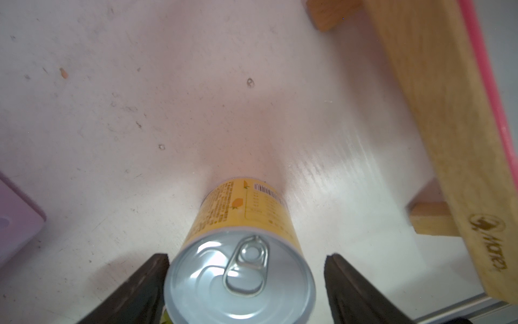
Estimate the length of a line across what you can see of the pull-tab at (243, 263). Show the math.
Real size ≈ 1.9 cm
Opposite edges: (229, 260), (267, 270)
Size in the image = sqrt((267 - 229)^2 + (270 - 260)^2) = 39 px
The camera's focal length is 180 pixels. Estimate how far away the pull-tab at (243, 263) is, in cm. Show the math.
Distance from the camera = focal length * real size / size in the image = 180 * 1.9 / 39 = 8.8 cm
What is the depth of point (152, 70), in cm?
12.2
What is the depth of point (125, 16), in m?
0.115
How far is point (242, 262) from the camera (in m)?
0.091
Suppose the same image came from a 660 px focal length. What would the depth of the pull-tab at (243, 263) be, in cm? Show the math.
Distance from the camera = focal length * real size / size in the image = 660 * 1.9 / 39 = 32.2 cm
